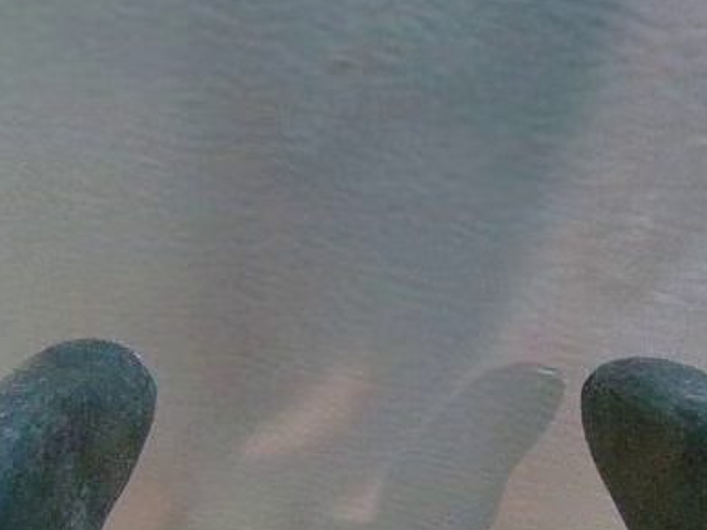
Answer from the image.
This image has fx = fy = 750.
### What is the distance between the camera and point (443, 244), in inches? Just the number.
5

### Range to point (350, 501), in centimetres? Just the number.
15

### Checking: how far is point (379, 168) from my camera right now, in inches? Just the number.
5

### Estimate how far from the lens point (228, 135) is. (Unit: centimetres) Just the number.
12

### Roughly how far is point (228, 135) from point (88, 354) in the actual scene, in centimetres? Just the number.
5

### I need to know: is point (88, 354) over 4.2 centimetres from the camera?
Yes

